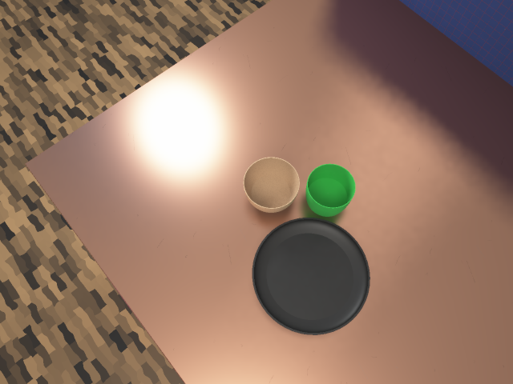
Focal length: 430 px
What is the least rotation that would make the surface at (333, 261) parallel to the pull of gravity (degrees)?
90 deg
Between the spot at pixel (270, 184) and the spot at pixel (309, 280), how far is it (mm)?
250 mm
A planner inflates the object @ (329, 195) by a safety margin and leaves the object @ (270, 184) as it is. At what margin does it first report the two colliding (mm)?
17 mm
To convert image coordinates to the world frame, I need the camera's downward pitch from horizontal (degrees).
68 deg
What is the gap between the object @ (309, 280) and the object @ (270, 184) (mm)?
28 mm
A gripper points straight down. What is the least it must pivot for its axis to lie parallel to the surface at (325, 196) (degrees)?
90 deg
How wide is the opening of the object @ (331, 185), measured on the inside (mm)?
107 mm
